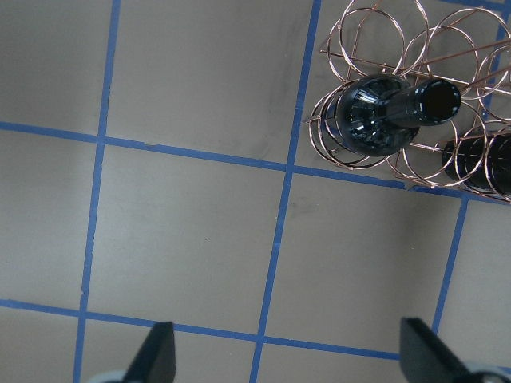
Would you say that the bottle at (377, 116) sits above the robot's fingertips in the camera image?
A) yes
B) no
A
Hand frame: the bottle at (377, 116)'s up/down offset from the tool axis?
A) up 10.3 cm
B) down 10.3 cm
A
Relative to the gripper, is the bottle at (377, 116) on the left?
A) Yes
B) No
B
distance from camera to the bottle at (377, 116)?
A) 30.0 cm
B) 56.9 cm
A
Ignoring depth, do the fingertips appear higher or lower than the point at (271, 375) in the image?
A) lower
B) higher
B
